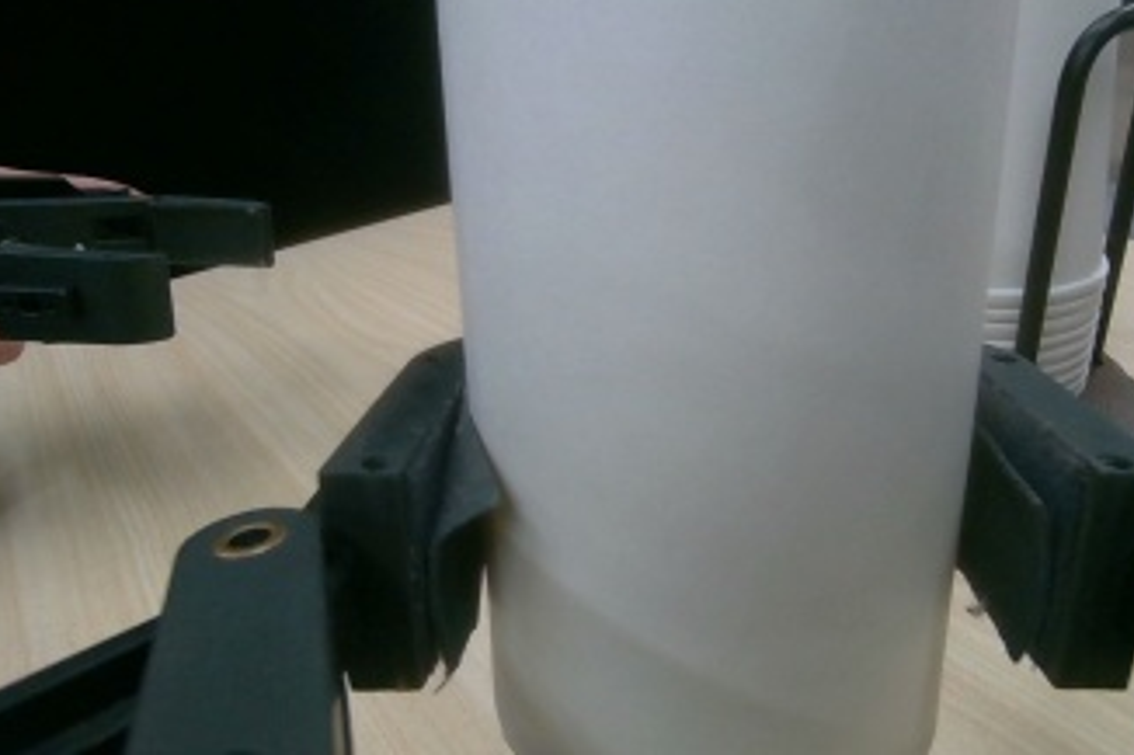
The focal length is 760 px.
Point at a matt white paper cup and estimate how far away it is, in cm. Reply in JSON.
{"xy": [725, 321], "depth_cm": 6.0}
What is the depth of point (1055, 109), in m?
0.19
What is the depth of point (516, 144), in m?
0.06
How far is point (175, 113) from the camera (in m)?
1.03
